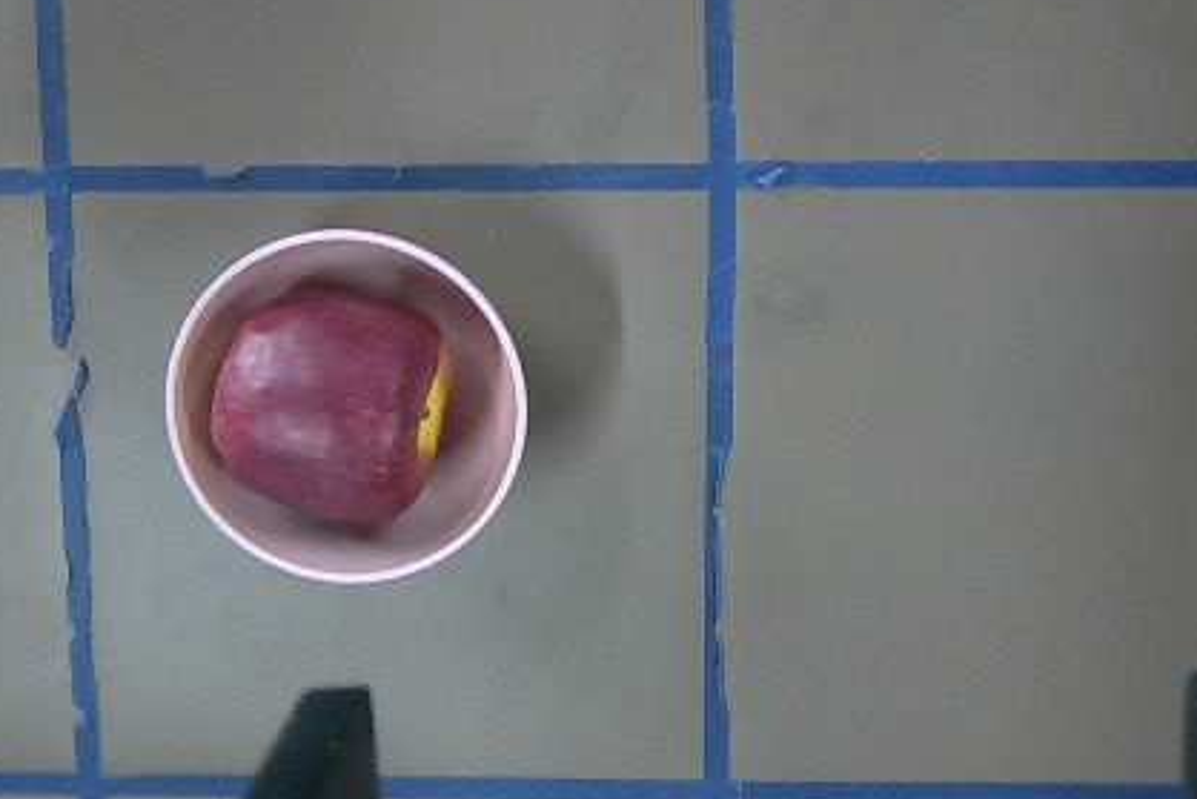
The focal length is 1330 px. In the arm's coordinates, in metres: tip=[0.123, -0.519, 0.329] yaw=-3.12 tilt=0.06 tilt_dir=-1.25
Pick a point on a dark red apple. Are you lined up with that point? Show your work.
Dark red apple: pixel (327, 413)
Going straight down, the gripper lands at: (729, 344)
Offset right in the picture ≈ -0.131 m
Offset up in the picture ≈ -0.011 m
Picture right, in the arm's axes = (cos(yaw), sin(yaw)) = (cos(-3.12), sin(-3.12)) = (-1.000, -0.022)
Picture up, in the arm's axes = (-sin(yaw), cos(yaw)) = (0.022, -1.000)
Move = offset right × picture right + offset up × picture up = -0.131 × (-1.000, -0.022) + (-0.011) × (0.022, -1.000) = (0.131, 0.014) m
Target = tip + move = (0.123, -0.519) + (0.131, 0.014) = (0.254, -0.505) m
Distance to move = √(0.131² + 0.014²) = 0.132 m
Lined up (within 0.02 m)? 0.132 ≥ 0.02, so no
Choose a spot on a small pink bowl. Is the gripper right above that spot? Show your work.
Small pink bowl: pixel (485, 422)
Going straight down, the gripper lands at: (729, 344)
Offset right in the picture ≈ -0.089 m
Offset up in the picture ≈ -0.024 m
Picture right, in the arm's axes = (cos(yaw), sin(yaw)) = (cos(-3.12), sin(-3.12)) = (-1.000, -0.022)
Picture up, in the arm's axes = (-sin(yaw), cos(yaw)) = (0.022, -1.000)
Move = offset right × picture right + offset up × picture up = -0.089 × (-1.000, -0.022) + (-0.024) × (0.022, -1.000) = (0.088, 0.026) m
Target = tip + move = (0.123, -0.519) + (0.088, 0.026) = (0.211, -0.493) m
Distance to move = √(0.088² + 0.026²) = 0.092 m
Lined up (within 0.02 m)? 0.092 ≥ 0.02, so no
